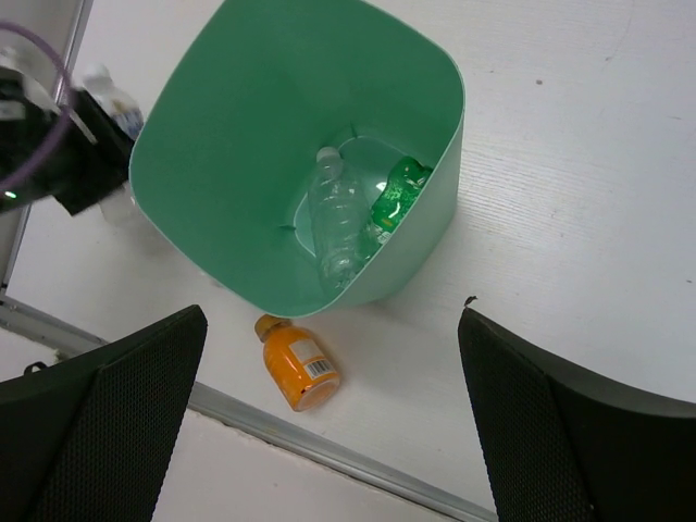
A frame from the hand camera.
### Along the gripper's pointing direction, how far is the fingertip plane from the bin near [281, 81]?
29cm

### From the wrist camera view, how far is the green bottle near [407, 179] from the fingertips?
32cm

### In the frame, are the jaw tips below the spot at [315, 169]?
yes

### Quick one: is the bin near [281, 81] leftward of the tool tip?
yes

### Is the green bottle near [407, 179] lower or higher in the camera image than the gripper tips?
higher

